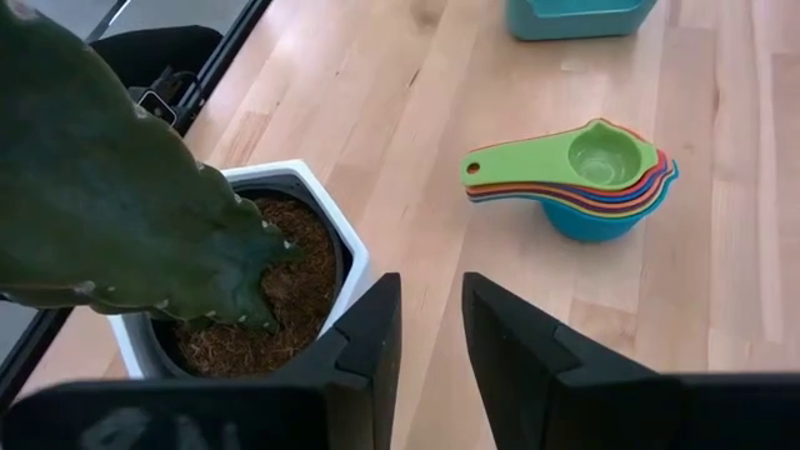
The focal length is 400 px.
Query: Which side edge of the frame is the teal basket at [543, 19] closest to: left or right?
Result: right
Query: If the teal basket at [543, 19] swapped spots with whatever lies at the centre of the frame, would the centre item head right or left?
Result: right
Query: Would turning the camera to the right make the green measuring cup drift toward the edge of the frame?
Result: no
